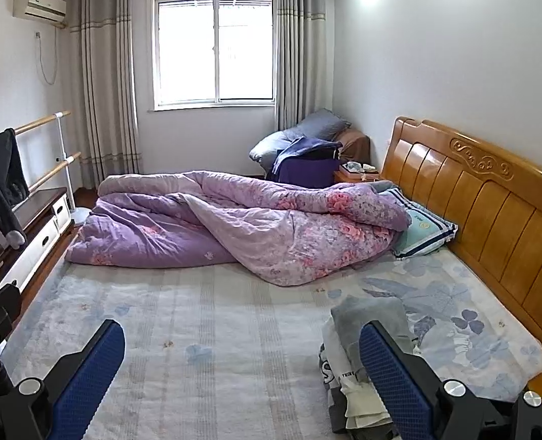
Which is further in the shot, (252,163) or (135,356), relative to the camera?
(252,163)

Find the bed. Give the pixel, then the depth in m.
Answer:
(215, 365), 0.859 m

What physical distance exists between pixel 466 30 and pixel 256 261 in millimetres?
1745

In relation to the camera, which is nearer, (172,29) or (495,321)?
(495,321)

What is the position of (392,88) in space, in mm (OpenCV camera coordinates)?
(1008, -1073, 2256)

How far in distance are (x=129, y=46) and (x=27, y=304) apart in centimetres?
276.9

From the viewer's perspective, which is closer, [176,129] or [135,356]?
[135,356]

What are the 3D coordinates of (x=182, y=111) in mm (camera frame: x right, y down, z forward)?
(-993, -1263, 3321)

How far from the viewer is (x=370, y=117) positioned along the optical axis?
8.876 ft

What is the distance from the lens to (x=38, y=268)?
1835 mm

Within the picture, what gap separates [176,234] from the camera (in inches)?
55.07

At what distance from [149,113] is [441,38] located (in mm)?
3020

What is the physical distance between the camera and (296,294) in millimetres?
1189

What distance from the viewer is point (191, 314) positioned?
3.459 ft

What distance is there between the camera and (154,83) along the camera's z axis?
3.134m

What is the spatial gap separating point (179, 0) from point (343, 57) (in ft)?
6.484

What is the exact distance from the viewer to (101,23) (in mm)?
2564

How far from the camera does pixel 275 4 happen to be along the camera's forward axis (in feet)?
9.682
